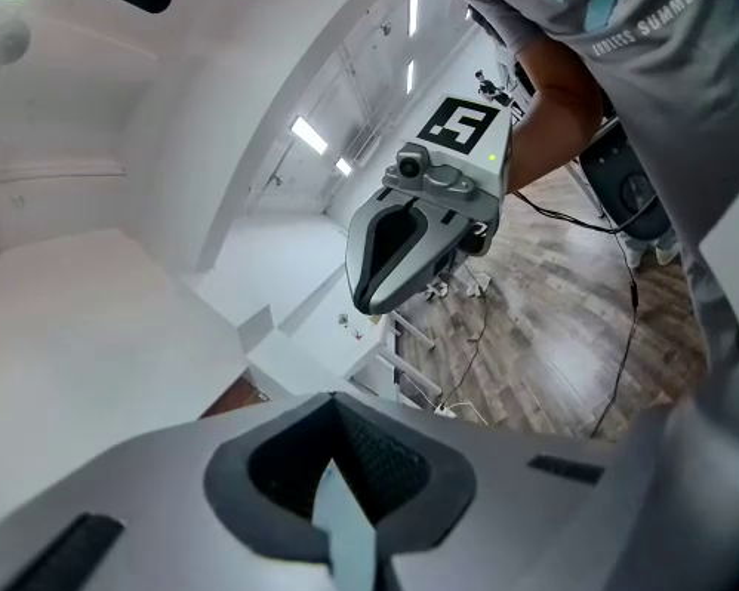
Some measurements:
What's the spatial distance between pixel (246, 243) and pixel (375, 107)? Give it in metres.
4.56 m.
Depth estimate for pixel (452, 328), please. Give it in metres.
2.43 m.
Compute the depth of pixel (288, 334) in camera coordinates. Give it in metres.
1.89 m.
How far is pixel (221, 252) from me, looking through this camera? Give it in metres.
1.99 m.
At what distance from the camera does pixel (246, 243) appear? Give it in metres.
2.43 m.
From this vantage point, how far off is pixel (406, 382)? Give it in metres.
2.42 m.
